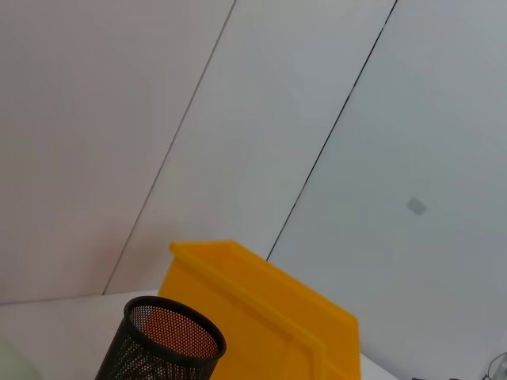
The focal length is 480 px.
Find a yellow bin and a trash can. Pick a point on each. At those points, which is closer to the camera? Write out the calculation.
Yellow bin: at (283, 332), depth ≈ 44.0 cm
Trash can: at (152, 351), depth ≈ 33.0 cm
Comparison: 33.0 < 44.0
Closer: trash can
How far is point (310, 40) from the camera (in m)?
0.701
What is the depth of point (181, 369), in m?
0.334
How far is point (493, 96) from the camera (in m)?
0.781
